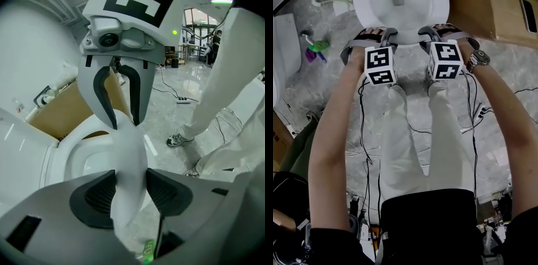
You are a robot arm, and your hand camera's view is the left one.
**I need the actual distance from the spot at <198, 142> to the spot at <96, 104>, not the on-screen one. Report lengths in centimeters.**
approximately 86.7 cm

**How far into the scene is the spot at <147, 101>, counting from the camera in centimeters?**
approximately 10.6 cm

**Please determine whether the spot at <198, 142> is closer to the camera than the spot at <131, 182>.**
no

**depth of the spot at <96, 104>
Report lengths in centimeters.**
approximately 9.2 cm

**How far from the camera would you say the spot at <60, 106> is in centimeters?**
approximately 26.3 cm

